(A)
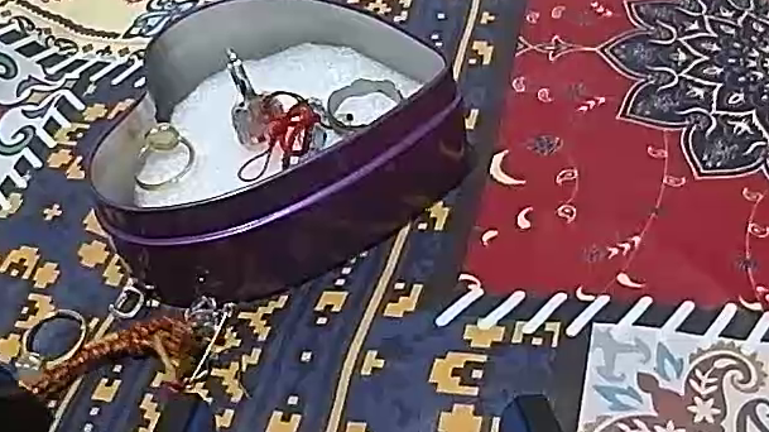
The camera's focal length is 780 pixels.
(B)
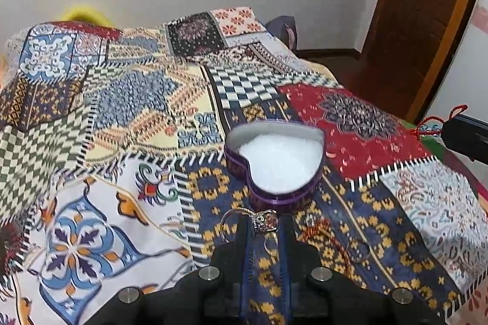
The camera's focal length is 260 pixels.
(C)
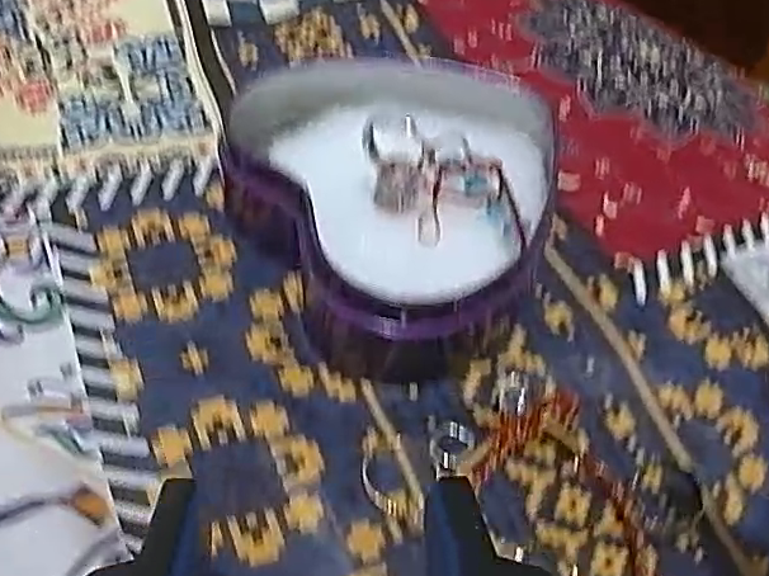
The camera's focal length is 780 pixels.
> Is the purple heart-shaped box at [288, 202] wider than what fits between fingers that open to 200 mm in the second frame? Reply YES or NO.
NO
